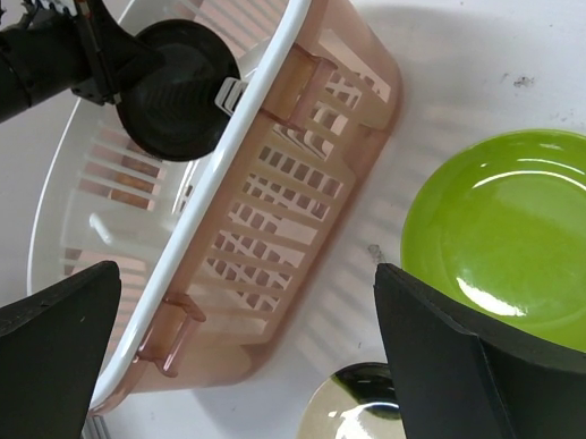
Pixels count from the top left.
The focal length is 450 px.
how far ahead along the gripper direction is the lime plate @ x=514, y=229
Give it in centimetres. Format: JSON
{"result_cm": 9.8}
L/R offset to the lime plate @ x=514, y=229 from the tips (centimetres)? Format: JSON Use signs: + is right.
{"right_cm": 16.9}
